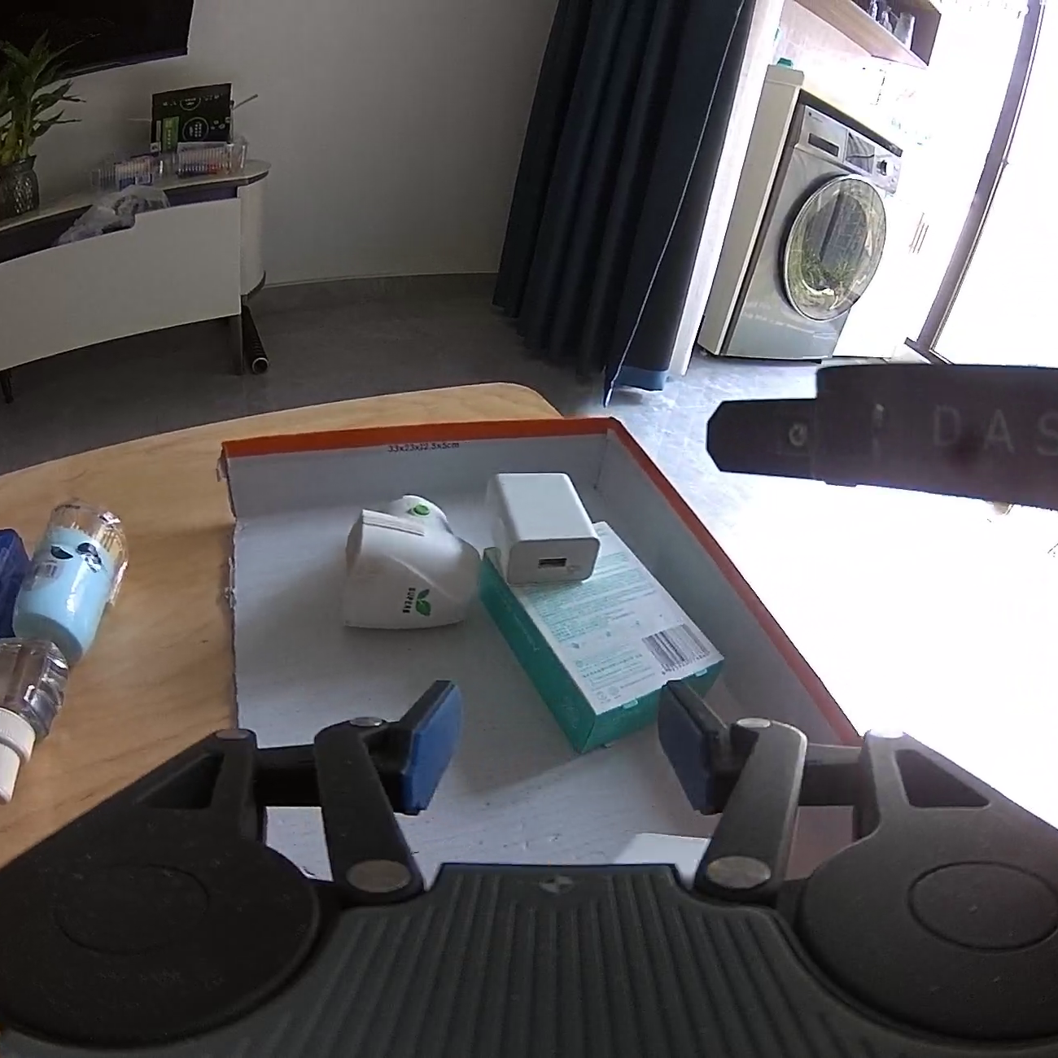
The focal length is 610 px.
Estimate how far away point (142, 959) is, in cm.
3.9
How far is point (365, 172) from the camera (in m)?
1.244
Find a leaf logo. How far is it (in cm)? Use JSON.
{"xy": [423, 601], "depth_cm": 24.7}
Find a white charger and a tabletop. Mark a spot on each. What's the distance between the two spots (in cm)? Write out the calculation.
White charger: at (542, 539), depth ≈ 24.8 cm
Tabletop: at (156, 464), depth ≈ 32.0 cm
Offset across the image ≈ 25.3 cm
Depth offset = 32.0 - 24.8 = 7.2 cm
Total distance = sqrt(offset across the image^2 + depth offset^2) = sqrt(25.3^2 + 7.2^2) = 26.3 cm
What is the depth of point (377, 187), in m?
1.288
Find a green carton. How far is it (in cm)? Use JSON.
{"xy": [605, 627], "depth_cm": 25.2}
